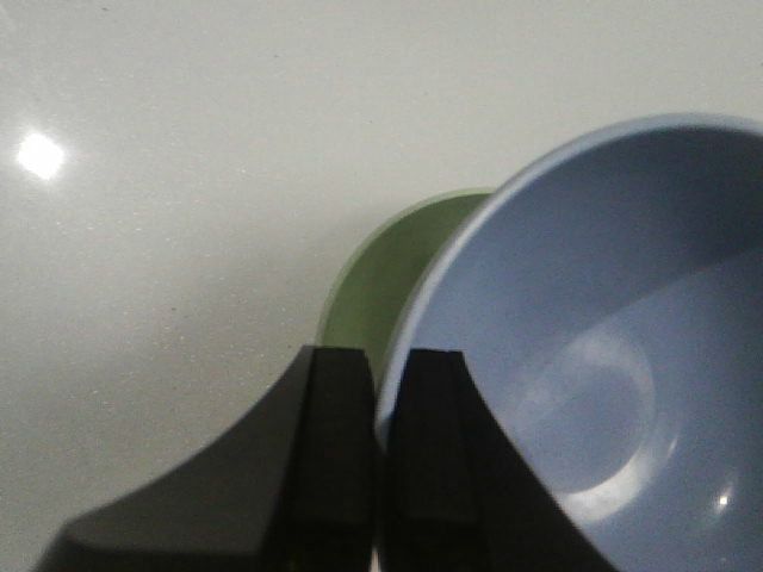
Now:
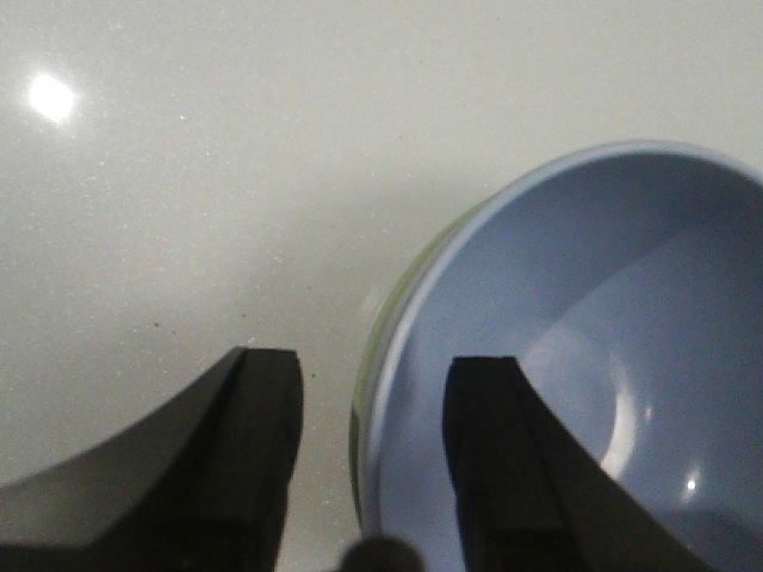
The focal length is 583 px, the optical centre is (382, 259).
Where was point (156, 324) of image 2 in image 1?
[183, 309]
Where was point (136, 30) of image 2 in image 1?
[172, 99]
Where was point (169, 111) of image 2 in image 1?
[196, 156]
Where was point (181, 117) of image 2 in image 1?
[204, 160]
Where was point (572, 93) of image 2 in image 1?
[488, 145]
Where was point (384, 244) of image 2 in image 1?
[351, 252]
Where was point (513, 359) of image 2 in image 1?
on the gripper
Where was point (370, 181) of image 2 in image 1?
[341, 207]
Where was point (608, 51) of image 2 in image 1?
[513, 116]
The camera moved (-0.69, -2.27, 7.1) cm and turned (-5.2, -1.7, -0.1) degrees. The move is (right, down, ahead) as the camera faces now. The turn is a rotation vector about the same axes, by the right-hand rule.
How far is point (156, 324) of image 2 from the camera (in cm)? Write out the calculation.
Match in image 1: (183, 309)
Lens distortion: small
Without the rotation = (183, 309) rotated by (5.2, 1.7, 0.1) degrees = (203, 255)
Shift in y = 255 - 324 = -69 px
Pixels from centre = 255 - 259 = -4 px
Depth = (focal length · move down - pixels from centre · move ahead) / shift = (583 · (-2.27) - (-4) · 7.1) / (-69) = (-1323.41 - (-28.4)) / (-69) = -1295.01 / (-69) = 18.8 cm
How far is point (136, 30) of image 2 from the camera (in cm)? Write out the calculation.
Match in image 1: (172, 99)
Lens distortion: small
Without the rotation = (172, 99) rotated by (5.2, 1.7, 0.1) degrees = (186, 42)
Shift in x = 186 - 136 = 50 px
Pixels from centre = 186 - 382 = -196 px
Depth = (focal length · move right - pixels from centre · move ahead) / shift = (583 · (-0.69) - (-196) · 7.1) / 50 = (-402.27 - (-1391.6)) / 50 = 989.33 / 50 = 19.8 cm
